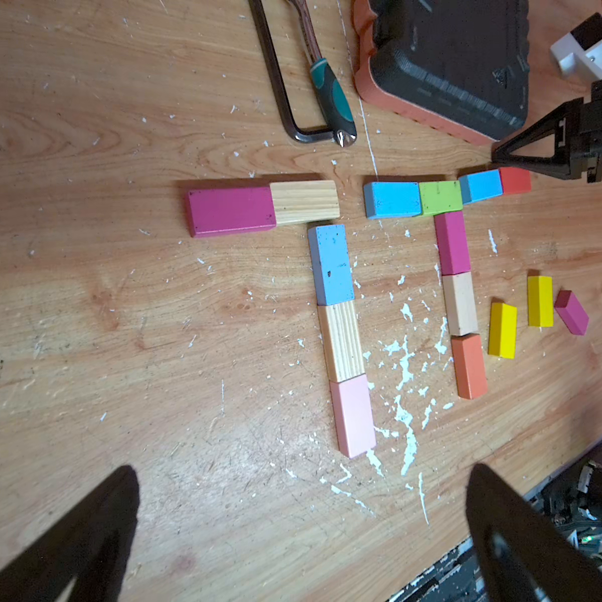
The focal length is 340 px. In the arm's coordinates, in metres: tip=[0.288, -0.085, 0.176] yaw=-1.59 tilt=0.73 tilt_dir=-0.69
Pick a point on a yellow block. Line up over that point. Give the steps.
Yellow block: at (502, 312)
Where the gripper would land: (192, 386)
Gap right in the image ≈ 0.337 m
Gap up in the image ≈ 0.050 m
Image right, in the arm's axes = (cos(yaw), sin(yaw)) = (cos(-1.59), sin(-1.59)) = (-0.019, -1.000)
Image up, in the arm's axes = (-sin(yaw), cos(yaw)) = (1.000, -0.019)
Move = gap right × image right + gap up × image up = 0.337 × (-0.019, -1.000) + 0.050 × (1.000, -0.019) = (0.044, -0.338) m
New position = tip + move = (0.288, -0.085) + (0.044, -0.338) = (0.332, -0.423) m
Distance to move = √(0.044² + (-0.338)²) = 0.341 m
Already lined up (within 0.02 m)? 0.341 ≥ 0.02, so no
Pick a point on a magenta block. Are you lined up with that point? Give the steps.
Magenta block: at (221, 209)
Where the gripper would land: (192, 386)
Gap right in the image ≈ 0.014 m
Gap up in the image ≈ 0.114 m
Image right, in the arm's axes = (cos(yaw), sin(yaw)) = (cos(-1.59), sin(-1.59)) = (-0.019, -1.000)
Image up, in the arm's axes = (-sin(yaw), cos(yaw)) = (1.000, -0.019)
Move = gap right × image right + gap up × image up = 0.014 × (-0.019, -1.000) + 0.114 × (1.000, -0.019) = (0.114, -0.016) m
New position = tip + move = (0.288, -0.085) + (0.114, -0.016) = (0.402, -0.101) m
Distance to move = √(0.114² + (-0.016)²) = 0.115 m
Lined up (within 0.02 m)? 0.115 ≥ 0.02, so no
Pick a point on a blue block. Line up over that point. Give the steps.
Blue block: at (328, 237)
Where the gripper would land: (192, 386)
Gap right in the image ≈ 0.101 m
Gap up in the image ≈ 0.106 m
Image right, in the arm's axes = (cos(yaw), sin(yaw)) = (cos(-1.59), sin(-1.59)) = (-0.019, -1.000)
Image up, in the arm's axes = (-sin(yaw), cos(yaw)) = (1.000, -0.019)
Move = gap right × image right + gap up × image up = 0.101 × (-0.019, -1.000) + 0.106 × (1.000, -0.019) = (0.104, -0.103) m
New position = tip + move = (0.288, -0.085) + (0.104, -0.103) = (0.392, -0.188) m
Distance to move = √(0.104² + (-0.103)²) = 0.146 m
Already lined up (within 0.02 m)? 0.146 ≥ 0.02, so no
